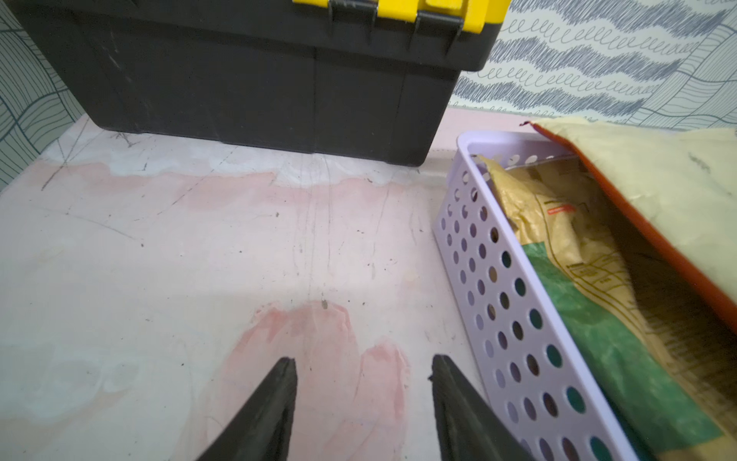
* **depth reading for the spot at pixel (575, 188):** 18.4 cm
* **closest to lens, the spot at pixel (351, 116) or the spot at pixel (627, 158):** the spot at pixel (627, 158)
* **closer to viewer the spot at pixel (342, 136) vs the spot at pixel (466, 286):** the spot at pixel (466, 286)
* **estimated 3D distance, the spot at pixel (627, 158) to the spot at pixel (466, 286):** 10.7 cm
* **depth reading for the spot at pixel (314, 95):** 22.1 cm
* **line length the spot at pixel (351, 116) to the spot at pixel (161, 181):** 17.8 cm
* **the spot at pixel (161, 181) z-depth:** 22.8 cm
